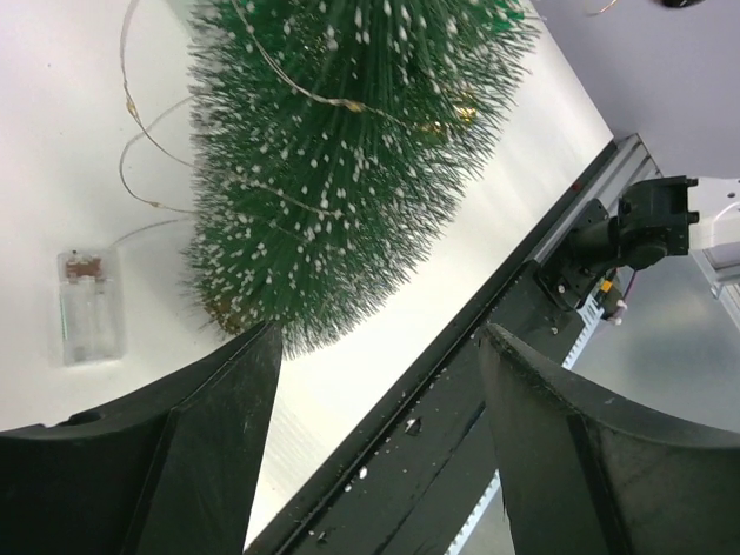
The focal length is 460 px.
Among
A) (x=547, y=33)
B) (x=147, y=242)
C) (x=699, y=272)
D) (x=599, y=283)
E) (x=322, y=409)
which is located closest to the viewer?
(x=147, y=242)

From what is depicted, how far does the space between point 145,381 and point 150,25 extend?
30.0 cm

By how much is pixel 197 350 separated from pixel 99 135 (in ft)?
0.60

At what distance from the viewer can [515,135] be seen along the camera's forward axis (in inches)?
24.15

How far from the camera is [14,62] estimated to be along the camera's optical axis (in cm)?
33.6

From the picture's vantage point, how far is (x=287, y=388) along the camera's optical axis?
1.257 feet

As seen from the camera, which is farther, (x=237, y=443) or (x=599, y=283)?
(x=599, y=283)

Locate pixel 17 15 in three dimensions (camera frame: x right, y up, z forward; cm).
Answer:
(-26.4, 19.6, 34.4)

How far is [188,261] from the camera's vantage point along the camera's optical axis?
365 mm

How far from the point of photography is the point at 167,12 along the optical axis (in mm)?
404

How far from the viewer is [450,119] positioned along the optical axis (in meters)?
0.10

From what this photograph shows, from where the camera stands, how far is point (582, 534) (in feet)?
0.24

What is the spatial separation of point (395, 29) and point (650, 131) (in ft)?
2.78

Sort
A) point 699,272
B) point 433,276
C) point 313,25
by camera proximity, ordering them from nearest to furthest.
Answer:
point 313,25 → point 433,276 → point 699,272

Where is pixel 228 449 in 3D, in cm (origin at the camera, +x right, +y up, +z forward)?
(-3.1, -3.8, 10.1)

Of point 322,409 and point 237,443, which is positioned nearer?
point 237,443

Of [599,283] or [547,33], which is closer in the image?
[599,283]

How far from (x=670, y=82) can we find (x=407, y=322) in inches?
23.60

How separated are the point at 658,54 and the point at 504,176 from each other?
354mm

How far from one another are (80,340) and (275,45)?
298mm

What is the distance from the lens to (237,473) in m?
0.11

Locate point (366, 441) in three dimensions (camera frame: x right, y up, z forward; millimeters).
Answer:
(-3, -146, 408)

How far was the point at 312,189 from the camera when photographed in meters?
0.12
